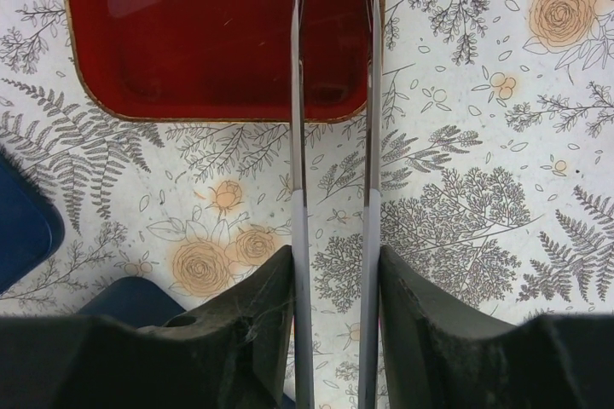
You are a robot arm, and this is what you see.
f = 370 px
In the left-right direction, the red tray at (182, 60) is displaced from the claw by 3.6 in left.
The Euclidean distance from the gripper fingertips to the blue lid at (16, 219) is 9.0 in.
The axial distance from the jaws to the red tray is 4.9 in.
